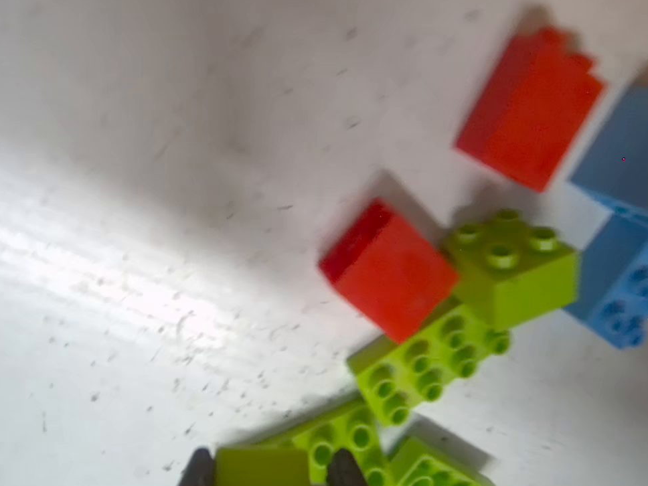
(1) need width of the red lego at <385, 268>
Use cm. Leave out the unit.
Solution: 4.1
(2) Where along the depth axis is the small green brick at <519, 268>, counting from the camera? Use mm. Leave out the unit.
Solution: 144
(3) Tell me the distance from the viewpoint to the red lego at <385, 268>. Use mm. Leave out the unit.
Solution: 148
